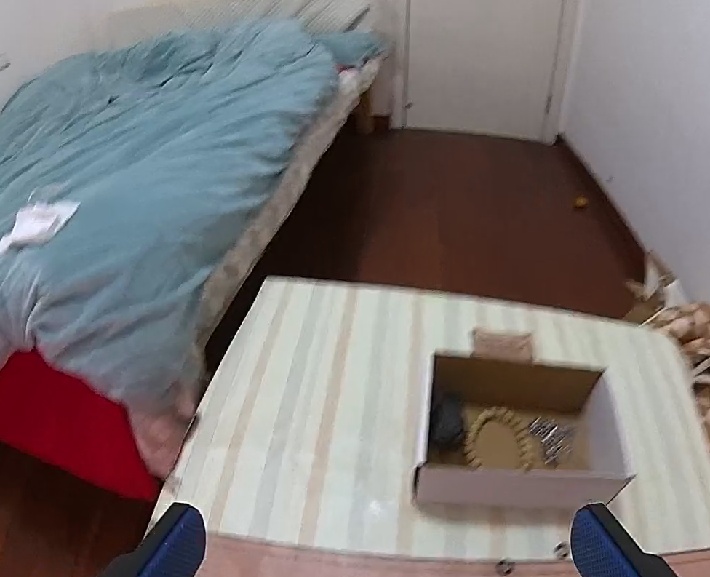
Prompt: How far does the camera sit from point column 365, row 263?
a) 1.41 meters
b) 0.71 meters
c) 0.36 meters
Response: a) 1.41 meters

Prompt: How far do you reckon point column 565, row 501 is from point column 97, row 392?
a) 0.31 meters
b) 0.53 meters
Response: b) 0.53 meters

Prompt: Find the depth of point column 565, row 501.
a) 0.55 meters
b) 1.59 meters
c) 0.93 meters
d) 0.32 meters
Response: d) 0.32 meters

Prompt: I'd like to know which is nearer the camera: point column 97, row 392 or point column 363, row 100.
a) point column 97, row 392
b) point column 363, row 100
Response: a) point column 97, row 392

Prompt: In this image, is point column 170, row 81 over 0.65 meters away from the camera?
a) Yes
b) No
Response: a) Yes

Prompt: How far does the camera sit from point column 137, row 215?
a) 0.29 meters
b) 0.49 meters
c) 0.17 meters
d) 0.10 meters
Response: b) 0.49 meters

